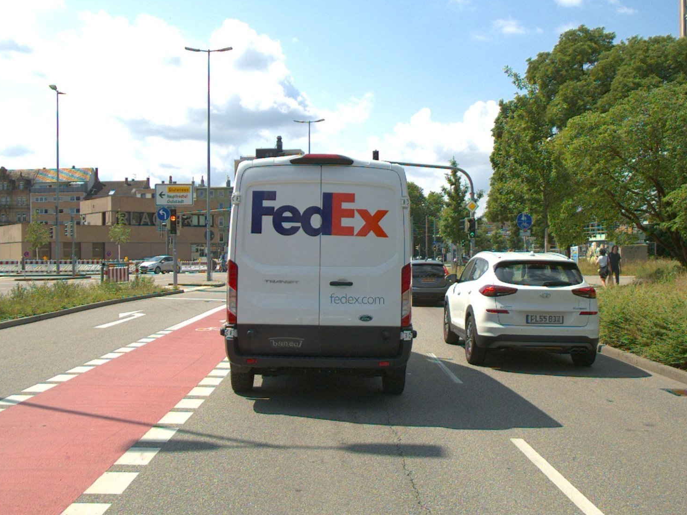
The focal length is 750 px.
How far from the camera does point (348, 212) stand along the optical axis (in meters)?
7.65

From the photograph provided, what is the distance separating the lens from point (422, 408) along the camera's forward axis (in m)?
7.73

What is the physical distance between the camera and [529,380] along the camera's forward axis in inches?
387

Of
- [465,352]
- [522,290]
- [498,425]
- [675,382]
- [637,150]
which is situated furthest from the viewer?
[637,150]

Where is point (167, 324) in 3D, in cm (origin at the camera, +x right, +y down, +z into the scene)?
(-392, 141, 1667)

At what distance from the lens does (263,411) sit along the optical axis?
7.48 metres

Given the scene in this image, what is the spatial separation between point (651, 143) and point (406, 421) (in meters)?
31.2

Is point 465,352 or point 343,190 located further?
point 465,352

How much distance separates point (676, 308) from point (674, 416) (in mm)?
4143

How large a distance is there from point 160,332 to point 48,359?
391cm

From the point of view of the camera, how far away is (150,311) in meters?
20.1

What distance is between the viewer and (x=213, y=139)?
3366 centimetres

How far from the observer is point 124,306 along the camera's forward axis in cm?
2156

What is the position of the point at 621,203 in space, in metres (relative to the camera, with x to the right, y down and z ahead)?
(11.70, -2.15, 31.76)

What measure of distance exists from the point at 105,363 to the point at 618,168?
2905 centimetres

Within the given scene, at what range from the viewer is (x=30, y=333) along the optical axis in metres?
14.1

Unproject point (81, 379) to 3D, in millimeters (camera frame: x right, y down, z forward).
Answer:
(-3223, 1429, 9210)

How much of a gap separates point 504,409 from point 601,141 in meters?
24.5

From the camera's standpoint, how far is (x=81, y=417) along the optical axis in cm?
711

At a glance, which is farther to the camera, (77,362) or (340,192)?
(77,362)

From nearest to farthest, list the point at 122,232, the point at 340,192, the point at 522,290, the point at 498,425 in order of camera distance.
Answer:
the point at 498,425 < the point at 340,192 < the point at 522,290 < the point at 122,232

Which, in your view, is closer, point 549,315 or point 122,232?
point 549,315

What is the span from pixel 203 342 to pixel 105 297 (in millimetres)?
10276
